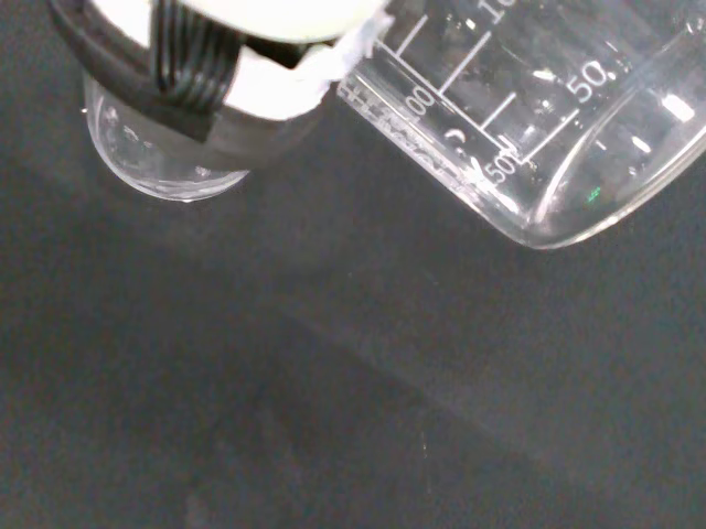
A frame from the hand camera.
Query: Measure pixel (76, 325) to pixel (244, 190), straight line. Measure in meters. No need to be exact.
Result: 0.08 meters
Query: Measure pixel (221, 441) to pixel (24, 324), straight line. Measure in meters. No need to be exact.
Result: 0.08 meters
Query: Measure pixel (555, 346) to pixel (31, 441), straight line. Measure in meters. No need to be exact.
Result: 0.20 meters
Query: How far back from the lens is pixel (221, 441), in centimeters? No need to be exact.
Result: 23 centimeters
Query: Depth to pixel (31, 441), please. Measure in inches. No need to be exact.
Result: 8 inches
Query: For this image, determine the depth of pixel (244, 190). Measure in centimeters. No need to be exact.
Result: 26 centimeters
